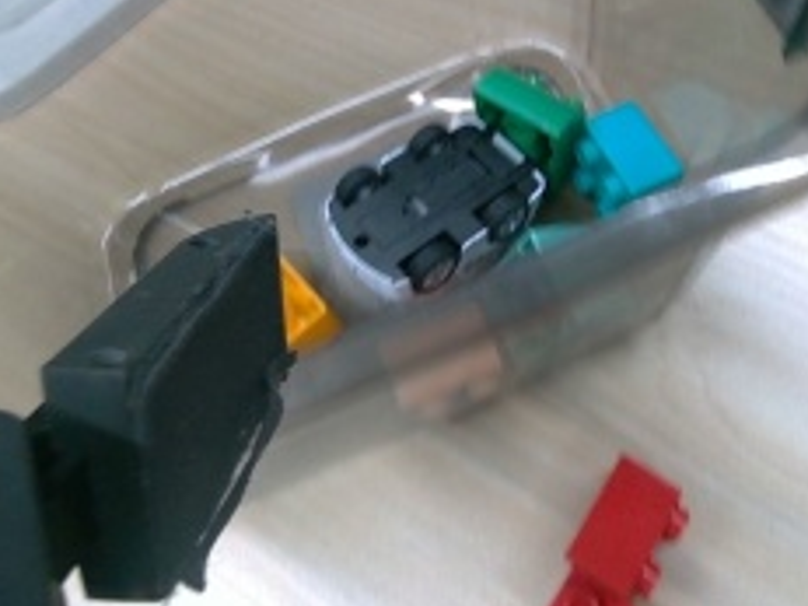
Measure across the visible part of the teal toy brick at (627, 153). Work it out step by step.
Real span: about 3.3 cm
Endpoints: (573, 181), (661, 137)
Apparent span = sqrt((661 - 573)^2 + (181 - 137)^2) = 98 px
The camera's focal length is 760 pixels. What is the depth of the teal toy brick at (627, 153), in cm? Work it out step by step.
Depth = focal length * real span / apparent span = 760 * 3.3 / 98 = 25.6 cm
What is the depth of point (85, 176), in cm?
30.0
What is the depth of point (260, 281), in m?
0.090
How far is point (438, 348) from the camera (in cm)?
12.6
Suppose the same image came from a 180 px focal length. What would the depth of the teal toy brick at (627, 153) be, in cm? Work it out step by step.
Depth = focal length * real span / apparent span = 180 * 3.3 / 98 = 6.1 cm
